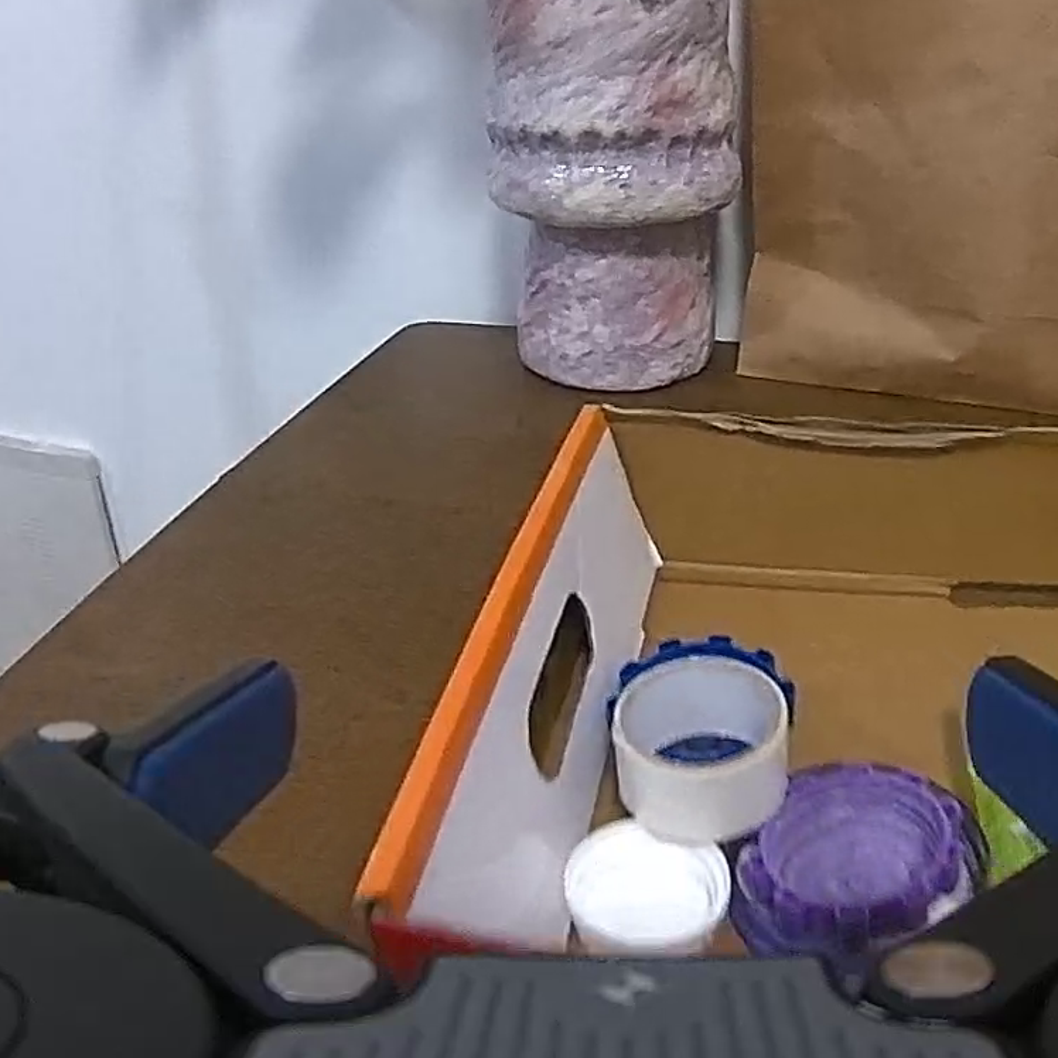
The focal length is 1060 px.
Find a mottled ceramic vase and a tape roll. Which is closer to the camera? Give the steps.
Mottled ceramic vase: pixel (614, 86), depth ≈ 49.1 cm
Tape roll: pixel (700, 717), depth ≈ 28.0 cm
Comparison: 28.0 < 49.1
Closer: tape roll
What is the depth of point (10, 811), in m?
0.079
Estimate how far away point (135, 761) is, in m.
0.096
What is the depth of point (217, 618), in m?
0.380
